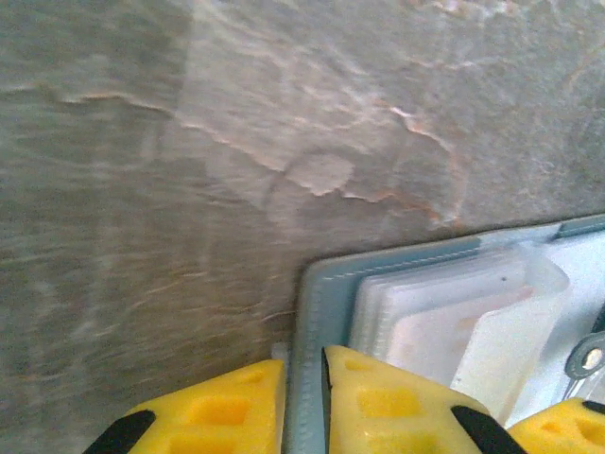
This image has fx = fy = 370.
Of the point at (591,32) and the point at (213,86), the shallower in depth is the point at (213,86).
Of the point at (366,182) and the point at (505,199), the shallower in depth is the point at (366,182).
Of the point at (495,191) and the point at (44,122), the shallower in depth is the point at (44,122).
